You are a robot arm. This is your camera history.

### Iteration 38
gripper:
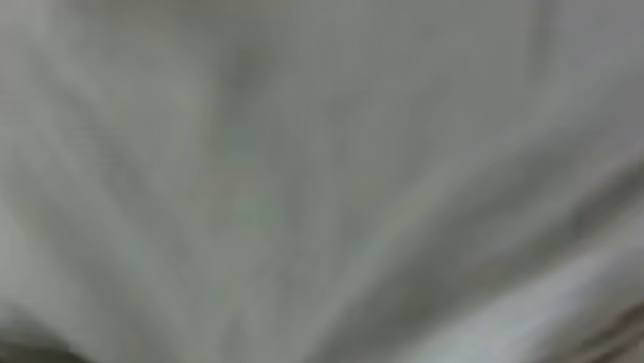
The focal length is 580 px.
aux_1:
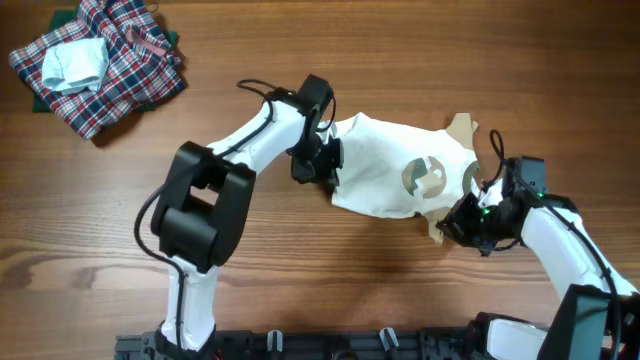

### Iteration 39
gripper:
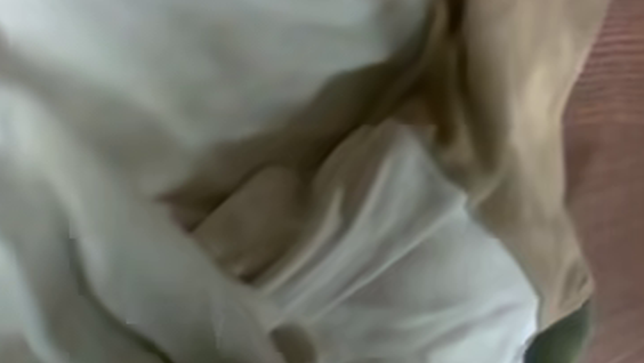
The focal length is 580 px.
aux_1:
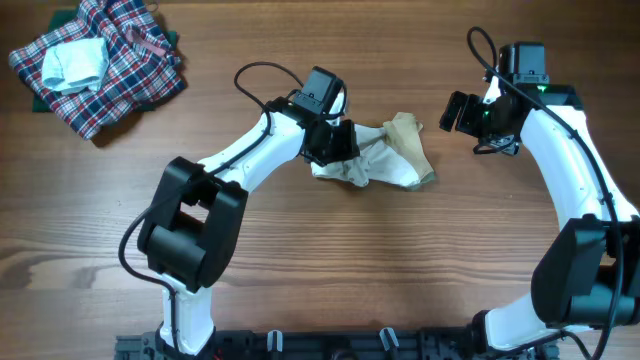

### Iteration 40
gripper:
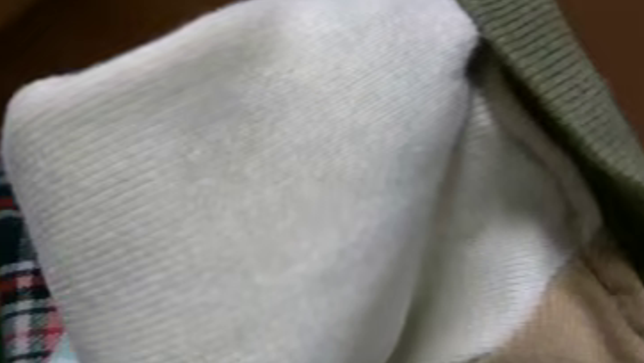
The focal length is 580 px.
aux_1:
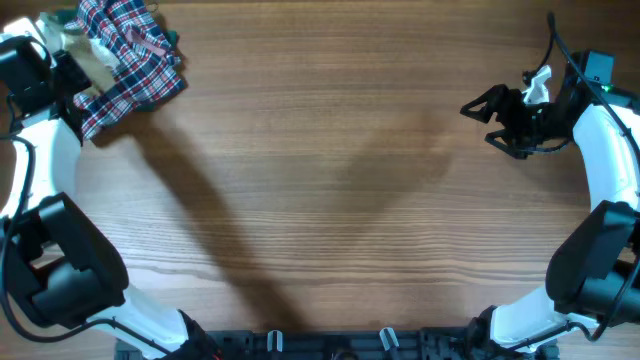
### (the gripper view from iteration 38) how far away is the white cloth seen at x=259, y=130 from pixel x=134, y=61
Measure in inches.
0.8 inches

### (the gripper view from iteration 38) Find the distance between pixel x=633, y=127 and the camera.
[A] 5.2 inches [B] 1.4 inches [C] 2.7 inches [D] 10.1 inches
[A] 5.2 inches

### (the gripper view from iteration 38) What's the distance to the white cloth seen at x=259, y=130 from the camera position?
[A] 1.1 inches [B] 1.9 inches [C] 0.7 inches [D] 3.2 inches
[D] 3.2 inches

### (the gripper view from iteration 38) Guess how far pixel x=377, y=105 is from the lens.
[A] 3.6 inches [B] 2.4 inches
[A] 3.6 inches

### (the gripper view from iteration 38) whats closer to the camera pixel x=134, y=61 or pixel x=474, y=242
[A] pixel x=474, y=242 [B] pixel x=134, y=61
[B] pixel x=134, y=61

